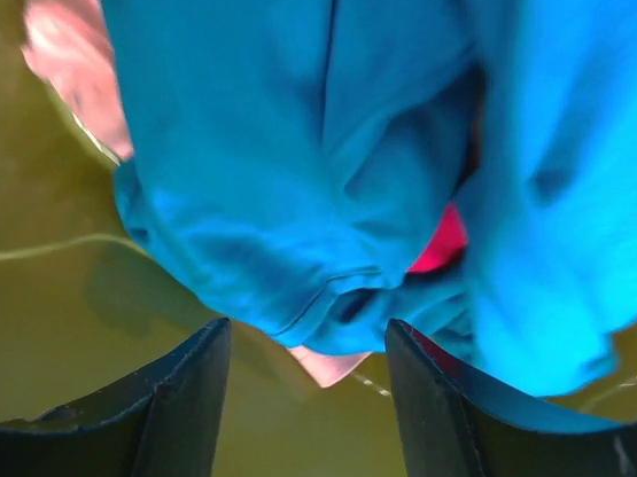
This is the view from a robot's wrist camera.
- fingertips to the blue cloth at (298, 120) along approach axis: 1.5 in
